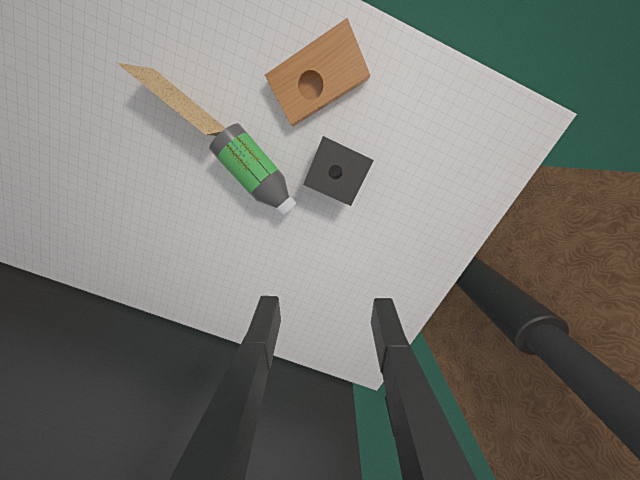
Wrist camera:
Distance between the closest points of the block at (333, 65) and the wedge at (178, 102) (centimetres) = 9
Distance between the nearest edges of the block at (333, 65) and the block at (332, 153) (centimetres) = 3
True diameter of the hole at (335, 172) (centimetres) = 2
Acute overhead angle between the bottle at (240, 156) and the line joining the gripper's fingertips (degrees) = 50
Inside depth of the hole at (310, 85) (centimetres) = 2
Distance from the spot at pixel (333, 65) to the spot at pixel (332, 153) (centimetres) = 10
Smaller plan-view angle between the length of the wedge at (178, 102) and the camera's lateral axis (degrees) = 40
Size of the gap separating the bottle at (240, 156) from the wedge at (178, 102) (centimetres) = 1
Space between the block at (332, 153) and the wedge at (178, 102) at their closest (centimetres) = 13
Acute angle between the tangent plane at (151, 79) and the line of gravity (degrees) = 12
